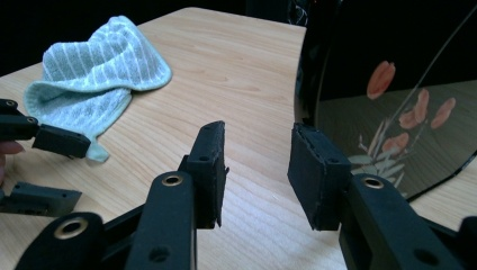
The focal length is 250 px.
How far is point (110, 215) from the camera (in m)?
0.186
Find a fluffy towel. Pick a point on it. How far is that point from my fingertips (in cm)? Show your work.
Where the fingertips would meet: at (257, 149), depth ≈ 11.2 cm
Fluffy towel: at (108, 65), depth ≈ 29.4 cm
Forward = object depth - fingertip depth = 29.4 - 11.2 = 18.2 cm
Right of the fingertips ≈ -16.6 cm
Down from the fingertips ≈ -9.0 cm
Distance = √(forward² + right² + down²) = √(18.2² + (-16.6)² + (-9.0)²) = 26.2 cm
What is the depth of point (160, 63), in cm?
34.2
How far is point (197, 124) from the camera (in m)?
0.262
